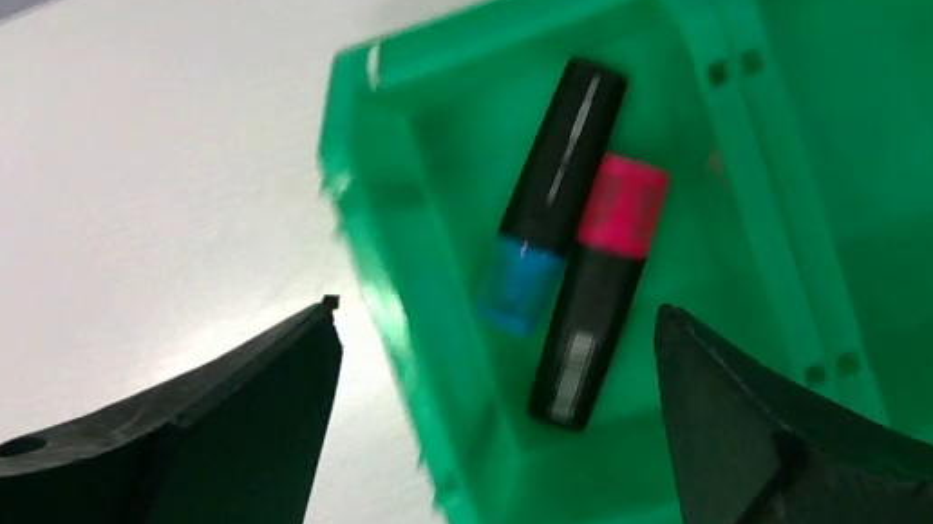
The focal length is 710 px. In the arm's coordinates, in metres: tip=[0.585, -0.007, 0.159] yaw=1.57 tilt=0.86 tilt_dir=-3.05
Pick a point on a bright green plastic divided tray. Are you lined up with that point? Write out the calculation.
Bright green plastic divided tray: at (850, 51)
Spot straight below the gripper: (540, 280)
Offset right in the image ≈ 0.113 m
Offset up in the image ≈ 0.084 m
Image right, in the arm's axes = (cos(yaw), sin(yaw)) = (cos(1.57), sin(1.57)) = (0.001, 1.000)
Image up, in the arm's axes = (-sin(yaw), cos(yaw)) = (-1.000, 0.001)
Move = offset right * image right + offset up * image up = 0.113 * (0.001, 1.000) + 0.084 * (-1.000, 0.001) = (-0.084, 0.113) m
New position = tip + move = (0.585, -0.007) + (-0.084, 0.113) = (0.501, 0.106) m
Distance to move = sqrt((-0.084)^2 + 0.113^2) = 0.141 m
Lined up (within 0.02 m)? 0.141 >= 0.02, so no
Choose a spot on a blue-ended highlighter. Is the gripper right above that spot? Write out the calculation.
Blue-ended highlighter: at (552, 190)
Spot straight below the gripper: (540, 280)
Offset right in the image ≈ 0.005 m
Offset up in the image ≈ 0.033 m
Image right, in the arm's axes = (cos(yaw), sin(yaw)) = (cos(1.57), sin(1.57)) = (0.001, 1.000)
Image up, in the arm's axes = (-sin(yaw), cos(yaw)) = (-1.000, 0.001)
Move = offset right * image right + offset up * image up = 0.005 * (0.001, 1.000) + 0.033 * (-1.000, 0.001) = (-0.033, 0.005) m
New position = tip + move = (0.585, -0.007) + (-0.033, 0.005) = (0.552, -0.002) m
Distance to move = sqrt((-0.033)^2 + 0.005^2) = 0.033 m
Lined up (within 0.02 m)? 0.033 >= 0.02, so no
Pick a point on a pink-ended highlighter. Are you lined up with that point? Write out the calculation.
Pink-ended highlighter: at (608, 255)
Spot straight below the gripper: (540, 280)
Offset right in the image ≈ 0.025 m
Offset up in the image ≈ 0.009 m
Image right, in the arm's axes = (cos(yaw), sin(yaw)) = (cos(1.57), sin(1.57)) = (0.001, 1.000)
Image up, in the arm's axes = (-sin(yaw), cos(yaw)) = (-1.000, 0.001)
Move = offset right * image right + offset up * image up = 0.025 * (0.001, 1.000) + 0.009 * (-1.000, 0.001) = (-0.009, 0.025) m
New position = tip + move = (0.585, -0.007) + (-0.009, 0.025) = (0.576, 0.018) m
Distance to move = sqrt((-0.009)^2 + 0.025^2) = 0.027 m
Lined up (within 0.02 m)? 0.027 >= 0.02, so no
